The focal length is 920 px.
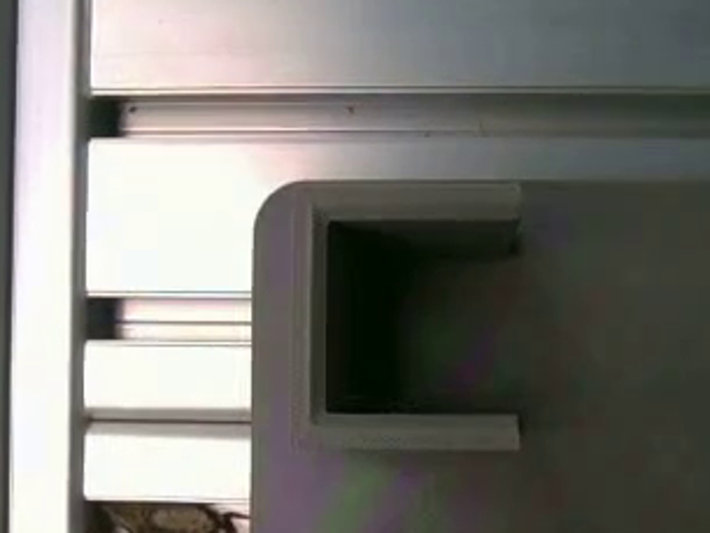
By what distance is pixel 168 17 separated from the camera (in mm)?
190

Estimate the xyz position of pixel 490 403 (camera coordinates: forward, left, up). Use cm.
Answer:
(16.6, -2.5, -2.5)

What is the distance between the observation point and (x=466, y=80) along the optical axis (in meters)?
0.182

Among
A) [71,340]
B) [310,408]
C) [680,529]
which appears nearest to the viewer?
[310,408]

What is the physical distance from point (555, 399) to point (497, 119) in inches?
2.20

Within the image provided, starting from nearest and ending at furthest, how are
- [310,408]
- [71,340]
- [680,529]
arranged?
[310,408] < [680,529] < [71,340]

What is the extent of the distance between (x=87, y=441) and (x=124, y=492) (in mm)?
13

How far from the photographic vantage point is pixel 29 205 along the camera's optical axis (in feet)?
0.620

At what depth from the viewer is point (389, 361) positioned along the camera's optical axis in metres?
0.169

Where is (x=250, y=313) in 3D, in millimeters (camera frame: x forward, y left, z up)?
(181, 20, -9)

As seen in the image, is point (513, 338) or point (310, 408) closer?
point (310, 408)

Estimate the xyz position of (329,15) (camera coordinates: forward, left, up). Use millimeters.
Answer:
(187, 5, 48)

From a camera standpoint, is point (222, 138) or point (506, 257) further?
point (222, 138)

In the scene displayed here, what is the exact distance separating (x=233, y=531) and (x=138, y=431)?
0.027 metres

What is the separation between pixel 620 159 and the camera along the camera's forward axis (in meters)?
0.177

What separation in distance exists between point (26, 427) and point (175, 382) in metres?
0.031

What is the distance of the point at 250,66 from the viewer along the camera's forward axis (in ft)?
0.615

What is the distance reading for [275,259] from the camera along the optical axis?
0.578ft

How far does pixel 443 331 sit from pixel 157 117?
7.3cm

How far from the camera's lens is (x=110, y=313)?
0.187 m

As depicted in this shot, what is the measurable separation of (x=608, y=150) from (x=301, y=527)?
92 millimetres

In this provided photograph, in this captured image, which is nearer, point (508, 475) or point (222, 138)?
point (508, 475)

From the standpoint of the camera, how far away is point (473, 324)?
0.551 ft
